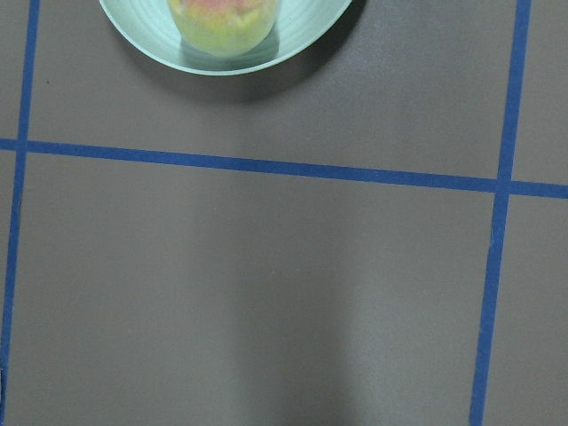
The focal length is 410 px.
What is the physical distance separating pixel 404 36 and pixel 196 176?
19.9cm

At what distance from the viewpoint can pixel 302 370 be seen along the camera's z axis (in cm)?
33.4

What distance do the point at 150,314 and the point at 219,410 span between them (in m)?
0.100

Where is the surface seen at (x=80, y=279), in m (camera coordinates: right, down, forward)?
(-0.180, 0.060, 0.360)

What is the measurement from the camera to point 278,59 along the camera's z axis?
0.992ft

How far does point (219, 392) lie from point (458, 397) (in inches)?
7.53

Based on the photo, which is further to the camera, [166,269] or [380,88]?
[166,269]

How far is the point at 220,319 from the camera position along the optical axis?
1.124 feet

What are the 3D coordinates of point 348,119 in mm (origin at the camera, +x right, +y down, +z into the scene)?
(51, -73, 325)

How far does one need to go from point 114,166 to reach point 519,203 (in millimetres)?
329

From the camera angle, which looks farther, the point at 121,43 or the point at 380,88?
the point at 121,43

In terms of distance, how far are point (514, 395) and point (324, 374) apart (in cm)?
14.4

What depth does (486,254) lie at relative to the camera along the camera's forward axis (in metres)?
0.312

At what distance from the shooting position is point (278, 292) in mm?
335

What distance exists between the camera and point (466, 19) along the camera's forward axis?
0.310 meters

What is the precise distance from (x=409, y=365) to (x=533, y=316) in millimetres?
100

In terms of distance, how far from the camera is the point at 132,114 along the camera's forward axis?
35.1cm

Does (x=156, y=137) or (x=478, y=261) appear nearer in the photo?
(x=478, y=261)

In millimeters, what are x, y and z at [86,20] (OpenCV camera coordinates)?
(-172, -166, 356)

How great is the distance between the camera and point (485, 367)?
31.3cm

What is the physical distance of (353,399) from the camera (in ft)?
1.076
